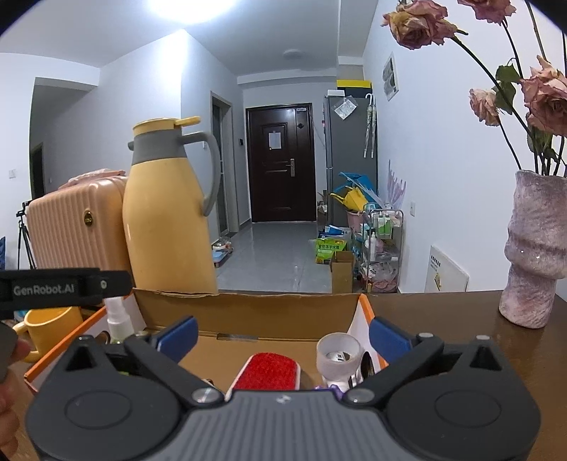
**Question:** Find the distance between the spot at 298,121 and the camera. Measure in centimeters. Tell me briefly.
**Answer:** Roughly 408 cm from the viewpoint.

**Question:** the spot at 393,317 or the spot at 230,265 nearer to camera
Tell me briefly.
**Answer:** It looks like the spot at 393,317 is nearer.

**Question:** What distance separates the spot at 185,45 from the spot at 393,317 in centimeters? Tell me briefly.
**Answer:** I get 319 cm.

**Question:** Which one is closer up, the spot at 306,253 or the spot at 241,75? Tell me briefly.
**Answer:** The spot at 306,253 sits closer.

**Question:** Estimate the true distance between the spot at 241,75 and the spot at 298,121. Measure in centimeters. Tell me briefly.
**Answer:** approx 132 cm

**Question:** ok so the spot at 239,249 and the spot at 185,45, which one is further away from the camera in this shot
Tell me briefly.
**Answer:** That would be the spot at 239,249.

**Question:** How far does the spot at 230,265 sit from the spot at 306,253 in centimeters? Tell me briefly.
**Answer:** About 91 cm.

